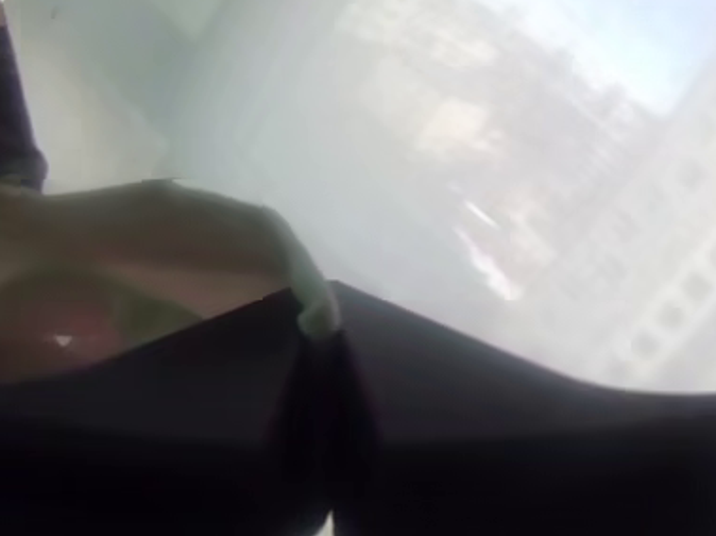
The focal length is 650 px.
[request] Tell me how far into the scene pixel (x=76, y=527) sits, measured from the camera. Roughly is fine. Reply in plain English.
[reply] About 4 cm.
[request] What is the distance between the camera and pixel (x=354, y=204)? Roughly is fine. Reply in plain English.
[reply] Depth: 75 cm.
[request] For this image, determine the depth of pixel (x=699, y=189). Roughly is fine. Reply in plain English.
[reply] Its depth is about 57 cm.
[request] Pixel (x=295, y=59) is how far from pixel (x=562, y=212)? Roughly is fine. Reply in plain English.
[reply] My estimate is 37 cm.
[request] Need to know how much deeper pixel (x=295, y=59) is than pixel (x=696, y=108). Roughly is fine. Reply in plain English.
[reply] 20 cm behind.
